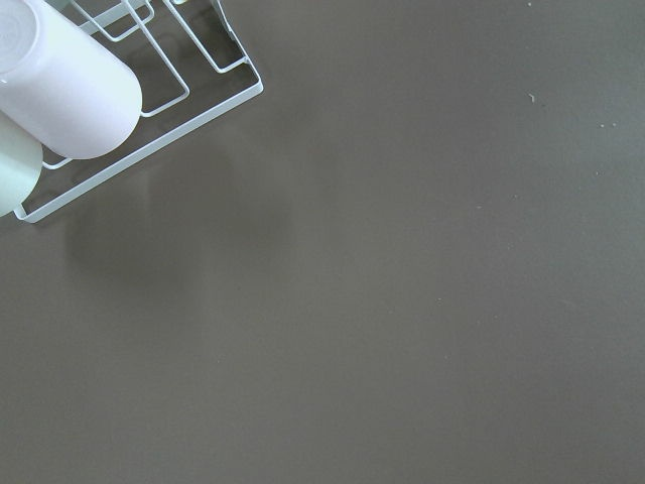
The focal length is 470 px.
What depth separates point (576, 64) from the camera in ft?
1.299

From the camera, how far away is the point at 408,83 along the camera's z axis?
15.68 inches

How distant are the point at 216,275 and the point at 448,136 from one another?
0.731 feet

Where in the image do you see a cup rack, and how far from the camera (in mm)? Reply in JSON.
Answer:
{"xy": [151, 101], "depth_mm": 402}

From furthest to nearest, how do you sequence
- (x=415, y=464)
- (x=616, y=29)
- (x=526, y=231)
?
1. (x=616, y=29)
2. (x=526, y=231)
3. (x=415, y=464)

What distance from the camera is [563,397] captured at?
35.3 cm

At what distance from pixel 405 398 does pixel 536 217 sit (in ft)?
0.583

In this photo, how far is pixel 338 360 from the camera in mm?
364

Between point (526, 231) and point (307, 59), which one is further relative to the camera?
point (307, 59)

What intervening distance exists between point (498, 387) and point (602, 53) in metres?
0.293

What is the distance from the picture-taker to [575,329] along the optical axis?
0.361 m

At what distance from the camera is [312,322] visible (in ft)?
1.211

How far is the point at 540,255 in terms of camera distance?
14.61 inches

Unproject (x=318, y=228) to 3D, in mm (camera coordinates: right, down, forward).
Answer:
(-3, -13, 381)

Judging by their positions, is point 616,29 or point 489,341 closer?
point 489,341

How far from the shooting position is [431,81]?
39.8cm

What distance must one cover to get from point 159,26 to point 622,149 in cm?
40.7

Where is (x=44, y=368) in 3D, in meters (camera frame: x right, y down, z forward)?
(-0.221, 0.098, 0.371)
